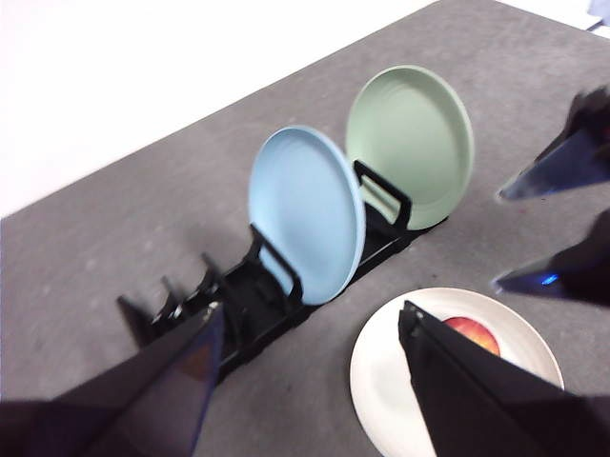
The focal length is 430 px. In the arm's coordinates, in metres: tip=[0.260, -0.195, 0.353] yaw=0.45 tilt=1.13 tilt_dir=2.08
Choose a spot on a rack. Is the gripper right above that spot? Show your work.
Rack: pixel (249, 305)
Spot straight below the gripper: below the picture
Error right in the picture ≈ -0.123 m
Error up in the picture ≈ 0.231 m
Picture right, in the arm's axes = (cos(yaw), sin(yaw)) = (cos(0.45), sin(0.45)) = (0.900, 0.435)
Picture up, in the arm's axes = (-sin(yaw), cos(yaw)) = (-0.435, 0.900)
Move = error right × picture right + error up × picture up = -0.123 × (0.900, 0.435) + 0.231 × (-0.435, 0.900) = (-0.211, 0.154) m
Target = tip + move = (0.260, -0.195) + (-0.211, 0.154) = (0.049, -0.041) m
Distance to move = √((-0.211)² + 0.154²) = 0.261 m
Lined up (within 0.02 m)? 0.261 ≥ 0.02, so no
